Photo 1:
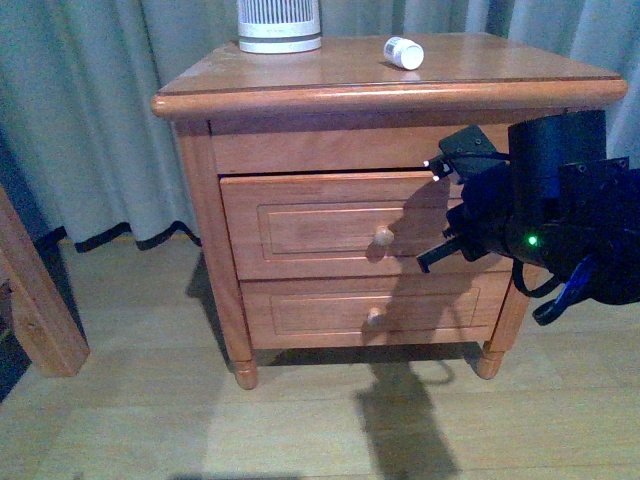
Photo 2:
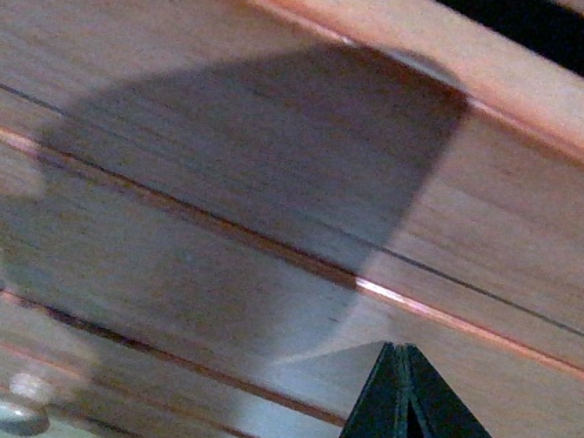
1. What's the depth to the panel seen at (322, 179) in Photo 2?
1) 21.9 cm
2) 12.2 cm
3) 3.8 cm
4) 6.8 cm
4
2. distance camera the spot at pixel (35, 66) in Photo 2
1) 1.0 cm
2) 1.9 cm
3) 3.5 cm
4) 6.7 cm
4
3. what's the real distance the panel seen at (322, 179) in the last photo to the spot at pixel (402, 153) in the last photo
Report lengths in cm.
1.1 cm
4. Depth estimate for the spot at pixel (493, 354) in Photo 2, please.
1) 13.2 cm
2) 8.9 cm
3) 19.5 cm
2
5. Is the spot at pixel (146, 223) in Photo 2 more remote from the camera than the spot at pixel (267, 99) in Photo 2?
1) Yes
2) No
1
